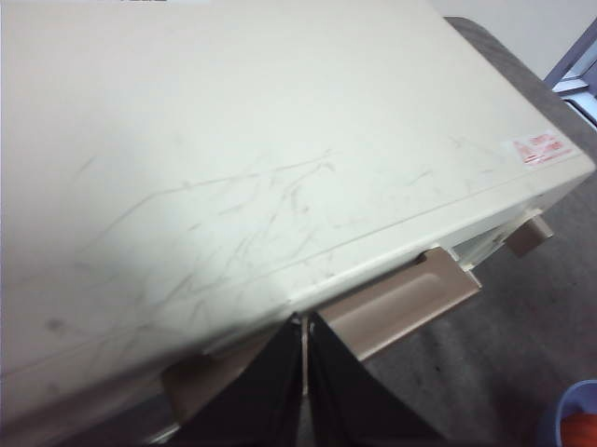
I need the actual distance from the door handle located at [401, 302] to the spot at pixel [503, 189], not the on-screen one. (Unit: centimeters)
9.2 cm.
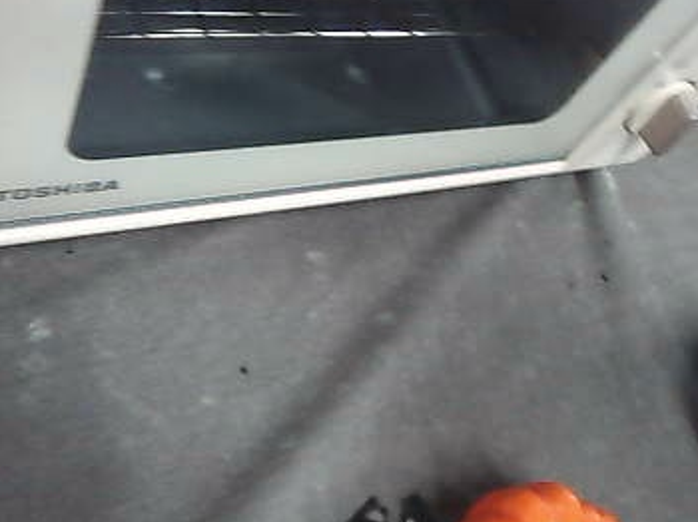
I need the actual distance from the spot at pixel [158, 287] to the spot at pixel [138, 505], not the on-screen one. (Unit: centimeters)
9.4 cm.
